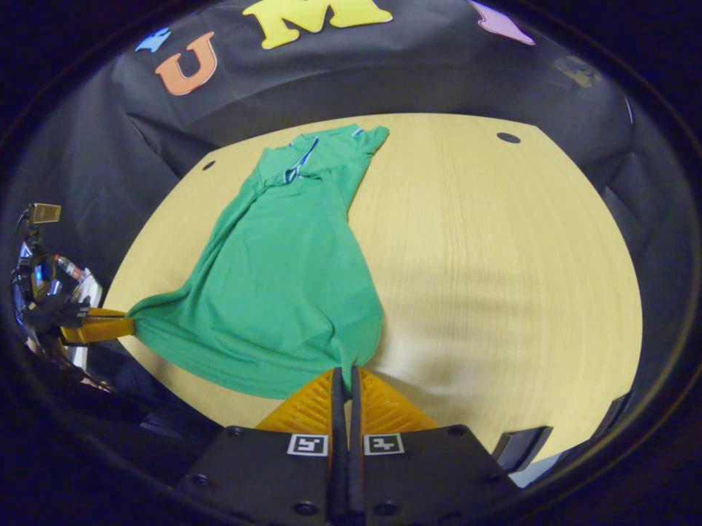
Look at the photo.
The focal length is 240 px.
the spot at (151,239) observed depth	43.4 centimeters
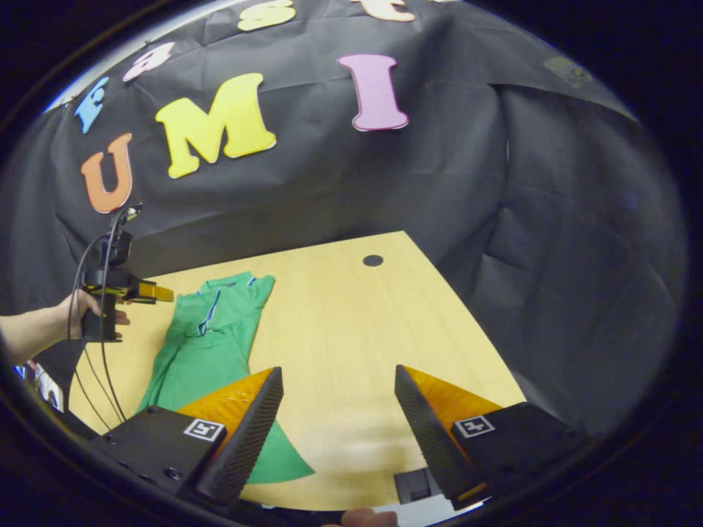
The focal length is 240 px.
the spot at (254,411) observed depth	8.2 centimeters
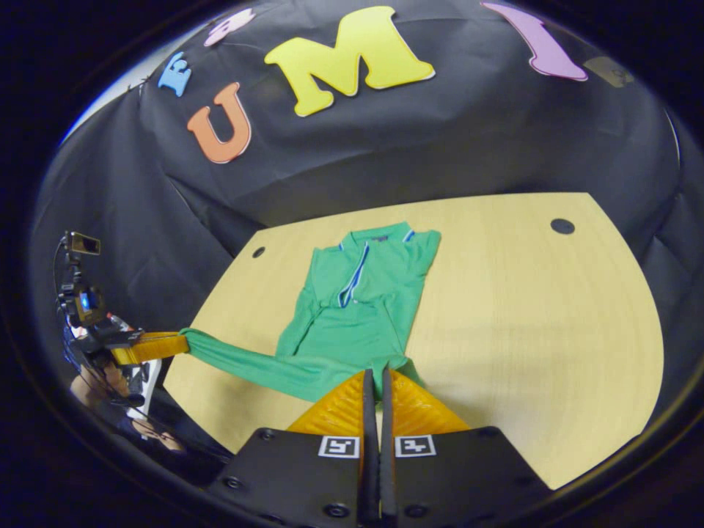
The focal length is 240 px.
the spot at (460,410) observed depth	20.7 centimeters
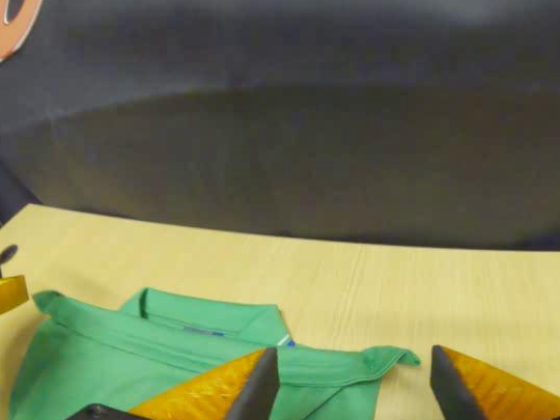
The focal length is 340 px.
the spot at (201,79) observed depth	26.2 centimeters
